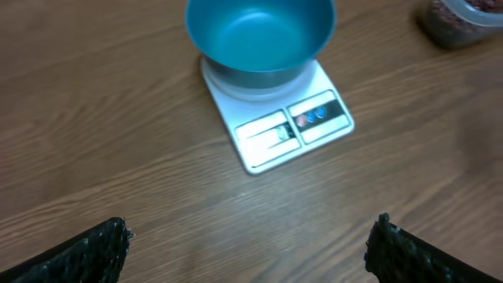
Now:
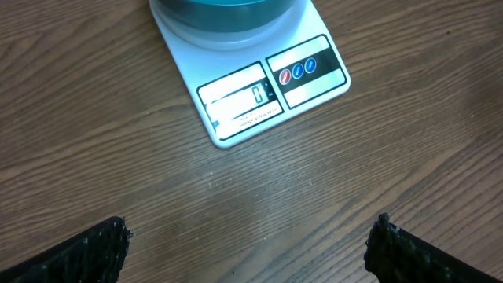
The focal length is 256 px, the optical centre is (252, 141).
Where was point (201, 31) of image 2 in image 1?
[240, 88]
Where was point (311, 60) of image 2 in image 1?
[321, 108]
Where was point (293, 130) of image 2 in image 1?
[309, 162]
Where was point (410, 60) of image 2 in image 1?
[402, 109]
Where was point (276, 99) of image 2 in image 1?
[295, 137]
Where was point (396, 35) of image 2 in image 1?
[389, 90]
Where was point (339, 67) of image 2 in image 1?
[343, 114]
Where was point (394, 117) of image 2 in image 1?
[392, 153]
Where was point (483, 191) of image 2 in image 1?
[477, 216]
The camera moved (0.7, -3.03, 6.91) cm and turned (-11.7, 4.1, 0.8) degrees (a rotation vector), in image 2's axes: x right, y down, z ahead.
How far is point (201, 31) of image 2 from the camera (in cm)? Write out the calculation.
In image 1: (240, 88)
Lens distortion: small
With the camera's turn undone = (240, 88) rotated by (11.7, -4.1, -0.8) degrees = (219, 30)
Shift in x = 219 - 201 = 18 px
Pixels from centre = 219 - 252 = -33 px
Depth = (focal length × move right - pixels from centre × move ahead) / shift = (256 × 0.7 - (-33) × 6.91) / 18 = (179.2 - (-228.03)) / 18 = 407.23 / 18 = 22.6 cm
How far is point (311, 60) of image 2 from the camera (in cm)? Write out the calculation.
In image 1: (321, 108)
Lens distortion: small
With the camera's turn undone = (321, 108) rotated by (11.7, -4.1, -0.8) degrees = (304, 53)
Shift in x = 304 - 311 = -7 px, too small to triangulate
Estimated depth ≈ 25.2 cm
